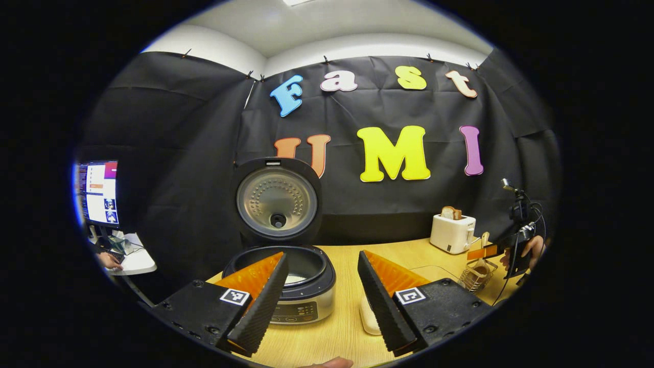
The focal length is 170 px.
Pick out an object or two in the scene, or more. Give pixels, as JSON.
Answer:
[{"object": "lit monitor", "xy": [99, 193]}, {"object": "wire chopstick holder", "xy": [475, 277]}, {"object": "wooden table", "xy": [337, 332]}]

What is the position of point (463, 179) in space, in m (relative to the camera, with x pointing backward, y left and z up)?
(-0.581, -0.674, 0.035)

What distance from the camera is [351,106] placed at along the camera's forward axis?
0.747 metres

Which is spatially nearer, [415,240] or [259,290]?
[259,290]

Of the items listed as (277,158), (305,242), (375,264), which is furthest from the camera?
(305,242)

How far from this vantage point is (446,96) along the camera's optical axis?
0.586m

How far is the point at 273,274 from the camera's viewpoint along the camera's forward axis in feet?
0.323

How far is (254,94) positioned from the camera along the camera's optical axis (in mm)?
874

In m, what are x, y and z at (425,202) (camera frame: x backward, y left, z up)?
(-0.636, -0.455, -0.086)

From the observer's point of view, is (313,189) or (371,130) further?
(371,130)

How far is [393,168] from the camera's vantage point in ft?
2.226

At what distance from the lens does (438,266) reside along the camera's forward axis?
0.391m

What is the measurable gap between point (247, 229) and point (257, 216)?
48 mm

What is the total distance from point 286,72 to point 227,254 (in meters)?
1.386

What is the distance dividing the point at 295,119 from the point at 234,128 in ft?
1.295

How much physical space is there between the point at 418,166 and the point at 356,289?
1.999ft

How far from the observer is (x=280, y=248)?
1.162 ft

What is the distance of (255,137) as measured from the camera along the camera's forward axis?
2.743ft
